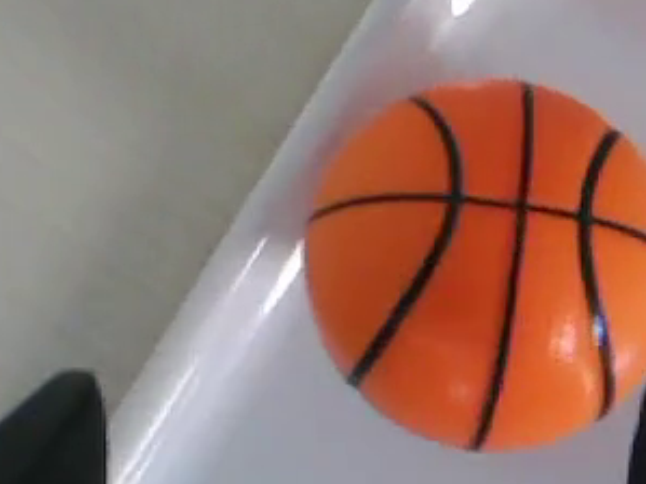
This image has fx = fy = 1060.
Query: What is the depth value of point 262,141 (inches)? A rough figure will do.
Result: 8 inches
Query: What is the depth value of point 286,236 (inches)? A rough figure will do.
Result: 8 inches
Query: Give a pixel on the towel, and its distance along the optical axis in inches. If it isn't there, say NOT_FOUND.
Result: NOT_FOUND
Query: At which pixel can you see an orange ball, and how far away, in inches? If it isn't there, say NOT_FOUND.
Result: 491,260, 6 inches
